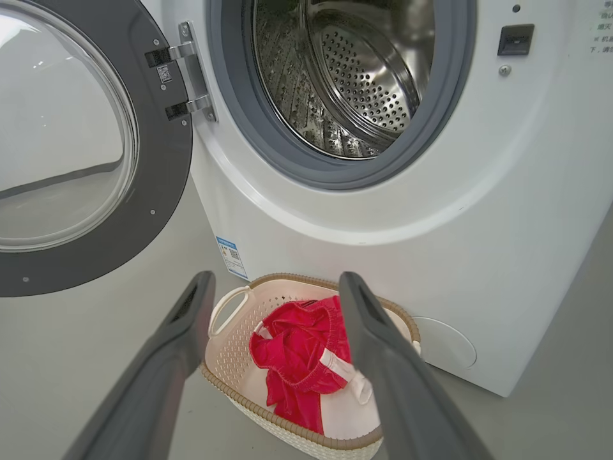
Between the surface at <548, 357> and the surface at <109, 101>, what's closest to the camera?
The surface at <109, 101>
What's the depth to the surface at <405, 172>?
37.4cm
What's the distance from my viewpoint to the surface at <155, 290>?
76.2cm
